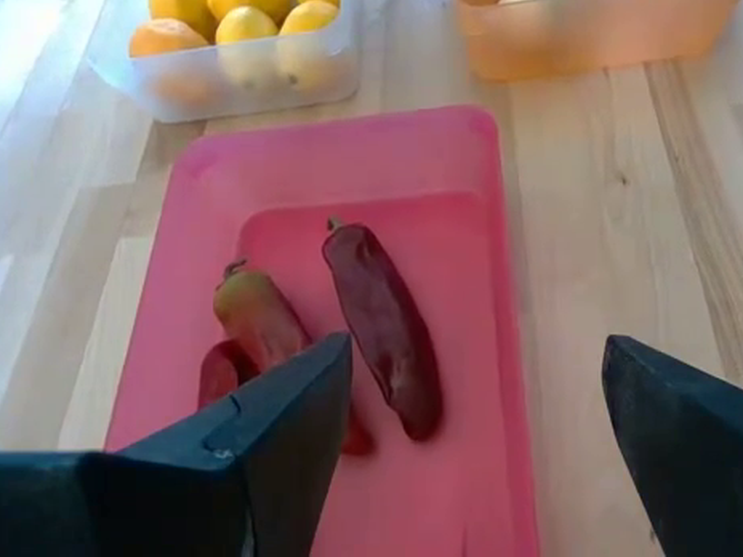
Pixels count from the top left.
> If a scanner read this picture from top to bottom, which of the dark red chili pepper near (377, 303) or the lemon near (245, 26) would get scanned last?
the dark red chili pepper
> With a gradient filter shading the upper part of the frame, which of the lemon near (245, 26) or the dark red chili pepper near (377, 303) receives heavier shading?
the lemon
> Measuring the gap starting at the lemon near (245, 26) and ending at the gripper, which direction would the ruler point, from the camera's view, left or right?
right
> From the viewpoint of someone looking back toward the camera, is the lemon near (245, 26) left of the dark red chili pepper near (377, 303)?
no
